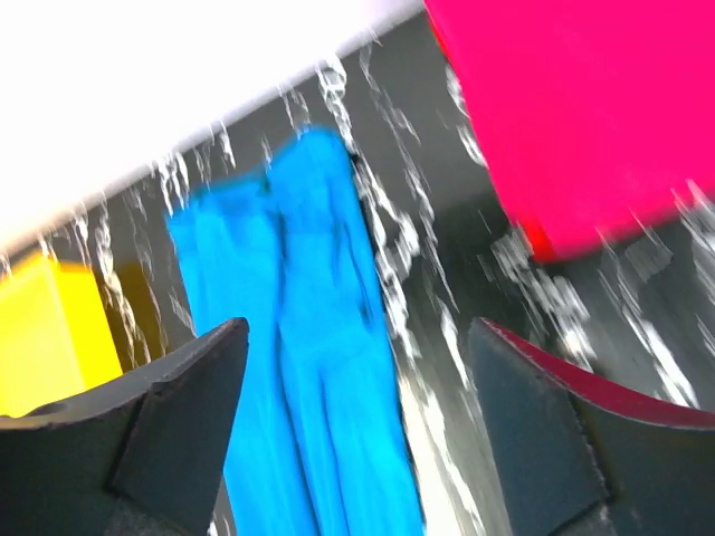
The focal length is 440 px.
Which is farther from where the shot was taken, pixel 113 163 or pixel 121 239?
pixel 121 239

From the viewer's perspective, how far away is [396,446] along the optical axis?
378mm

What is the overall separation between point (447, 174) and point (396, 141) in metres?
0.056

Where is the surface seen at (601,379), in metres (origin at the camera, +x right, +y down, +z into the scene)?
(0.051, 0.023, 0.093)

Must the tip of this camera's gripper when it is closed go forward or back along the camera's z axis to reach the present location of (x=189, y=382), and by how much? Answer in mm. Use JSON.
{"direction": "back", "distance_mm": 51}

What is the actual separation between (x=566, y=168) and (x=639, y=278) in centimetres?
10.8

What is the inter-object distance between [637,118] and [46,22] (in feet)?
1.209

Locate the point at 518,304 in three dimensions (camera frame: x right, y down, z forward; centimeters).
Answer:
(12.2, 2.5, 34.1)

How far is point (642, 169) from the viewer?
0.251 m

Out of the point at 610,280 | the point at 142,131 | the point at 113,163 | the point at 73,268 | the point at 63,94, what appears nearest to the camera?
the point at 610,280

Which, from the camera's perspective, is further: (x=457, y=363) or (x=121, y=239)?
(x=121, y=239)

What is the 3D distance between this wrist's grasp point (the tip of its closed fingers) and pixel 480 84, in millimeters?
206

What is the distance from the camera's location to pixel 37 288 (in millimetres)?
520

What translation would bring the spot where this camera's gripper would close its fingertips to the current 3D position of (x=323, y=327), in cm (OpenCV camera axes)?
(-3.3, 3.1, 25.1)

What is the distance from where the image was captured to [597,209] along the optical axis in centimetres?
26.3

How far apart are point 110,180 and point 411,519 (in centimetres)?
47.7

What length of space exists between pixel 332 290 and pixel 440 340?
106 mm

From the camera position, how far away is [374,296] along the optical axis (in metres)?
0.386

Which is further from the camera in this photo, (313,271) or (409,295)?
(313,271)

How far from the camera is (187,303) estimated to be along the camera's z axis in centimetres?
47.5

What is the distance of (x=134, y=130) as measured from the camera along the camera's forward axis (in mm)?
420

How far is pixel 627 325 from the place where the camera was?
31.2cm

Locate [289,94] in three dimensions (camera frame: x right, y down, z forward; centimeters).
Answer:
(-7.0, -17.3, 42.2)

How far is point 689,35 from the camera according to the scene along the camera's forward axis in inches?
9.46

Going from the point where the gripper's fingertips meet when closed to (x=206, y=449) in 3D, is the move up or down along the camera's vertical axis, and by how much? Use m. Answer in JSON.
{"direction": "down", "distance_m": 0.025}

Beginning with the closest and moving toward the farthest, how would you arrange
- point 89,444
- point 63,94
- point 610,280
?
point 89,444, point 610,280, point 63,94

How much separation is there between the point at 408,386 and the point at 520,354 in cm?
28.1
